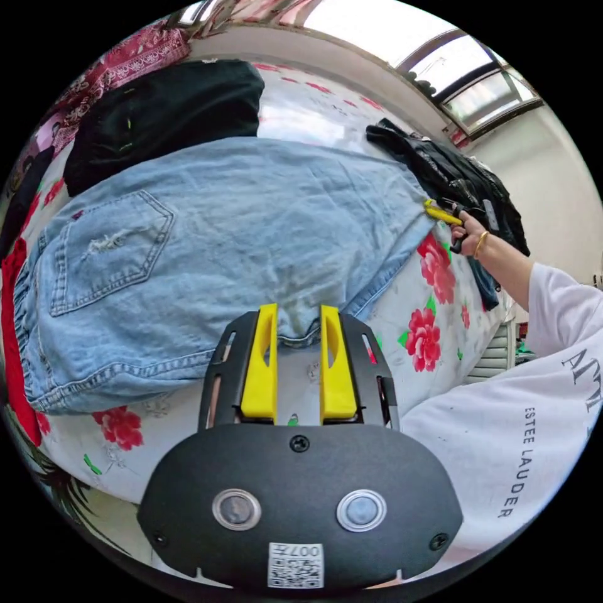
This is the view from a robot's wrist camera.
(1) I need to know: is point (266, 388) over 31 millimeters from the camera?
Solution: Yes
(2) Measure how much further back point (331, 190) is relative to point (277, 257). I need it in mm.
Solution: 57 millimeters
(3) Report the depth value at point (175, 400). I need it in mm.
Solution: 128 millimeters
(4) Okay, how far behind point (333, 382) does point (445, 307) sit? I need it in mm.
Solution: 253 millimeters
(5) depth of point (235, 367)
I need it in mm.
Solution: 76 millimeters
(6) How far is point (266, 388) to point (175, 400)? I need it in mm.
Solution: 134 millimeters
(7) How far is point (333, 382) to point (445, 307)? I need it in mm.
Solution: 398 millimeters
